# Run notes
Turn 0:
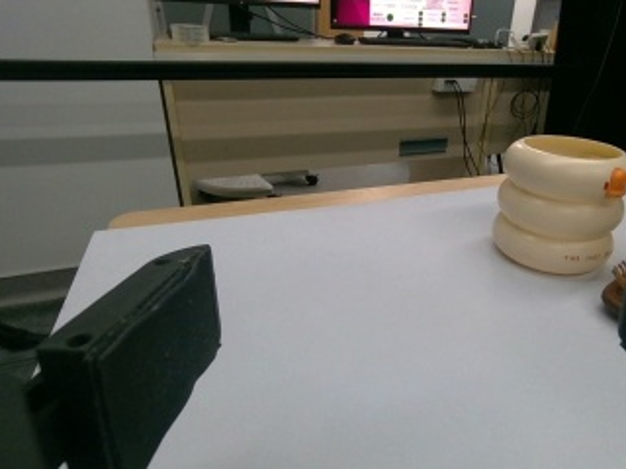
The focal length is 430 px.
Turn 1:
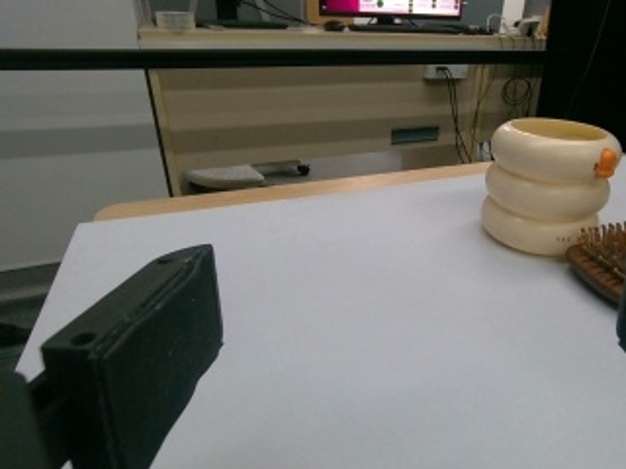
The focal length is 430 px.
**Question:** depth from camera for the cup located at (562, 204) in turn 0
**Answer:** 35.2cm.

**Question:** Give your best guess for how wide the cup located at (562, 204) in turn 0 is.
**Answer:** 10.4cm.

